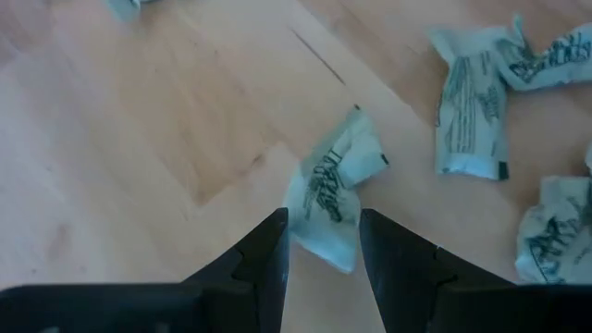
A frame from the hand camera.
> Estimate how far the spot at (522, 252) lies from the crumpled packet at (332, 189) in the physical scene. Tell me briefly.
Approximately 2.5 inches.
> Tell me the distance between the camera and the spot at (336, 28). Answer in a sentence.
It's roughly 5.0 inches from the lens.
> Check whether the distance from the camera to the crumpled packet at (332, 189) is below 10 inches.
yes
